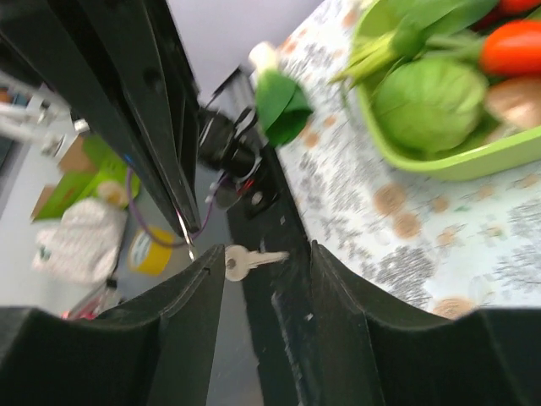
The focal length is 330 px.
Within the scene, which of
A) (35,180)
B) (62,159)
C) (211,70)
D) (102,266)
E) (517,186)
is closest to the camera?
(517,186)

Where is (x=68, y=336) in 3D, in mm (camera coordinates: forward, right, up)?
(39, -24, -16)

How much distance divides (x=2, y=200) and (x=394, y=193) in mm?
2602

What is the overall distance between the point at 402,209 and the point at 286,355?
0.22m

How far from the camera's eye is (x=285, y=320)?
0.42m

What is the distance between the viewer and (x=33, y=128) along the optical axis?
1232 mm

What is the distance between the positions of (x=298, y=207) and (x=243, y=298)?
0.15 meters

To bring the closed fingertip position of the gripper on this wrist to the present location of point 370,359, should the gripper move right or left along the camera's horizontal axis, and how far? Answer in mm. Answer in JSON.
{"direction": "right", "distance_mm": 19}

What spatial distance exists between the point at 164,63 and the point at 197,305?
131 millimetres

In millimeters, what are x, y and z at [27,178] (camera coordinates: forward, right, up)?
(2335, -1730, 198)

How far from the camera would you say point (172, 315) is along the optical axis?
0.233ft

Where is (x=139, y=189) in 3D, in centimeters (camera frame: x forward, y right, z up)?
(89.8, -35.7, 4.6)

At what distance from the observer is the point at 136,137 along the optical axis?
15.9cm

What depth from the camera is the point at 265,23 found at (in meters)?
0.70

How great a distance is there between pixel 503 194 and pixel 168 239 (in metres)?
0.57

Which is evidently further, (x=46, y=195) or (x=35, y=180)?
(x=35, y=180)

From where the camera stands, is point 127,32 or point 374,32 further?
point 374,32

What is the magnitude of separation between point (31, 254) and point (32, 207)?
1.195 ft

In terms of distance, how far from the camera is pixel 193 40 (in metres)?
0.69

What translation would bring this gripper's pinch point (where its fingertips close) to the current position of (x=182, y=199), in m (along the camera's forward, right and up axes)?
(0.022, -0.044, 0.023)

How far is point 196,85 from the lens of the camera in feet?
0.66

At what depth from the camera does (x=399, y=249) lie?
356mm

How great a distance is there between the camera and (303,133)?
0.54 metres

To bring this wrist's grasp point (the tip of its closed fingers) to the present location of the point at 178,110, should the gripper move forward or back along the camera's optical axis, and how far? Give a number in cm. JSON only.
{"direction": "forward", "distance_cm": 3.6}

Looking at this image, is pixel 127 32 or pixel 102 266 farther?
pixel 102 266

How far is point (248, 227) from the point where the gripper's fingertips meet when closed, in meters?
0.39

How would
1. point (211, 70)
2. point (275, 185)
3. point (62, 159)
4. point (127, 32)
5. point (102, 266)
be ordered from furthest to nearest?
point (62, 159) > point (102, 266) > point (211, 70) > point (275, 185) > point (127, 32)
